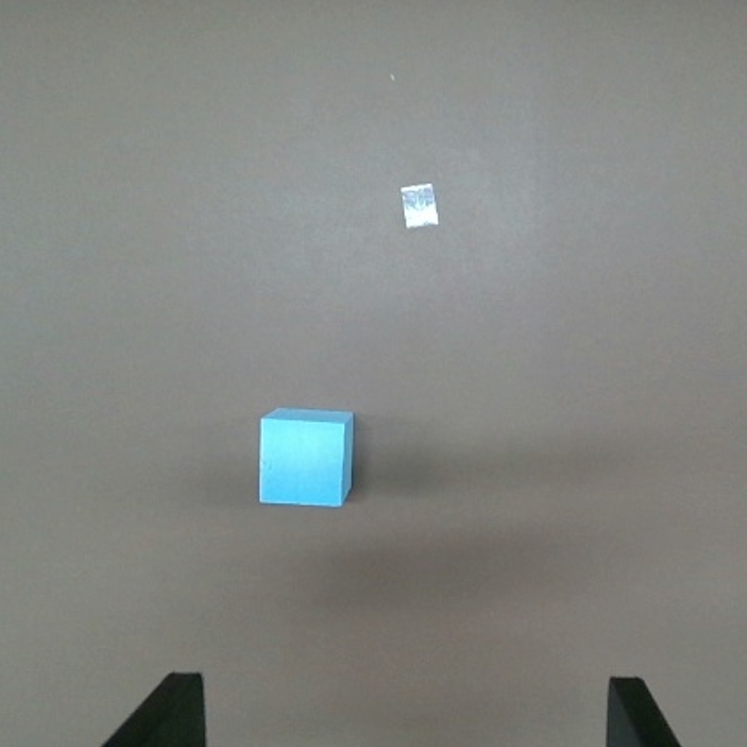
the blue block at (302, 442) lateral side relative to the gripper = left
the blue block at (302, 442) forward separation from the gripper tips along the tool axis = 31.7 centimetres
